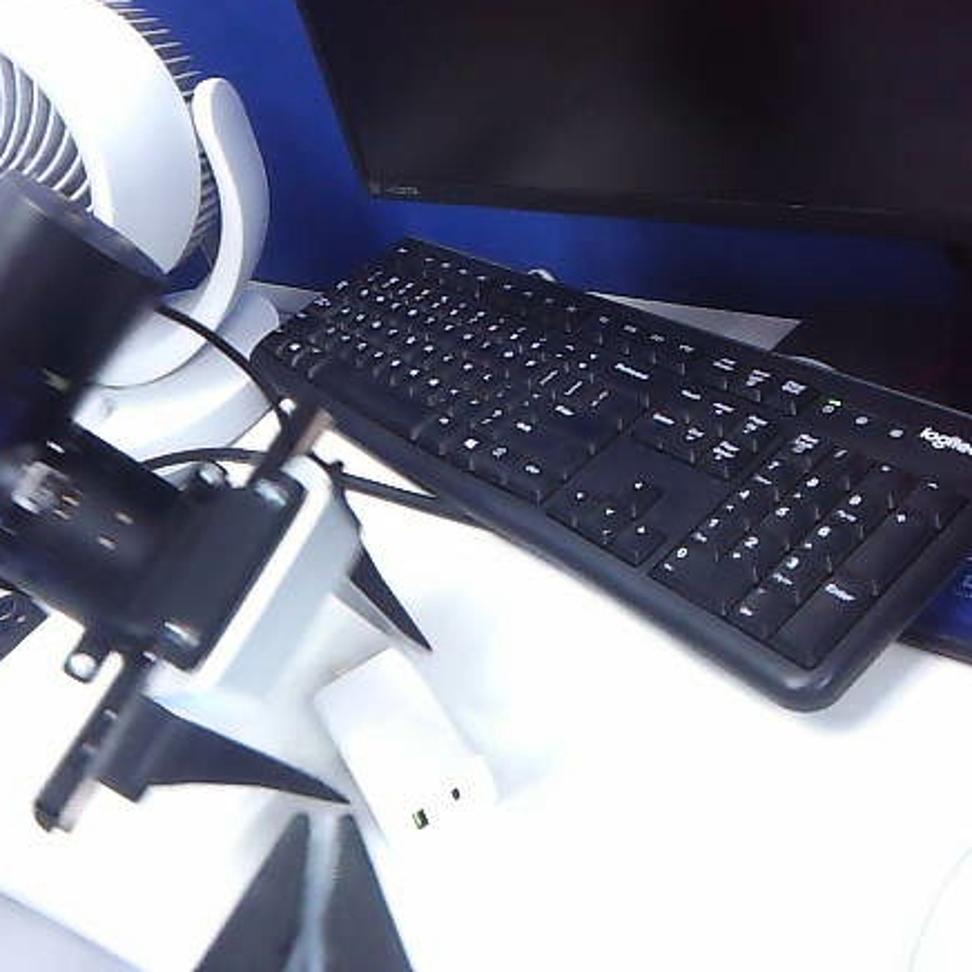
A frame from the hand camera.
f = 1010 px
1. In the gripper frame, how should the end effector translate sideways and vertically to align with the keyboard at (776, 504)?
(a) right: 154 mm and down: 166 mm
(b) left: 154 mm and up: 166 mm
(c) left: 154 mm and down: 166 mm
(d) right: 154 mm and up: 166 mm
(a) right: 154 mm and down: 166 mm
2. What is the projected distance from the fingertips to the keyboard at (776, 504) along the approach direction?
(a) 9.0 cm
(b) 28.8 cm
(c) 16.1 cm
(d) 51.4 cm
(b) 28.8 cm
